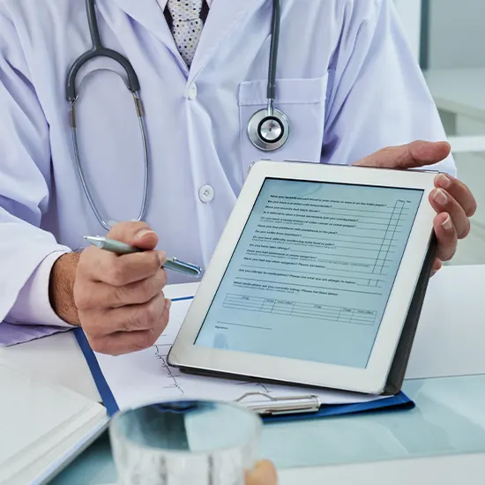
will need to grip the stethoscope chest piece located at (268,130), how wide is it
approximately 0.05 m
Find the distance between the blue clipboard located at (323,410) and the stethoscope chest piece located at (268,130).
approximately 0.58 m
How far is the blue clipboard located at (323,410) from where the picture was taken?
approximately 1.04 m
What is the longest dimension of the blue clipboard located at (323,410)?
approximately 0.26 m
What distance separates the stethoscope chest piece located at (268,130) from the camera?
approximately 1.55 m
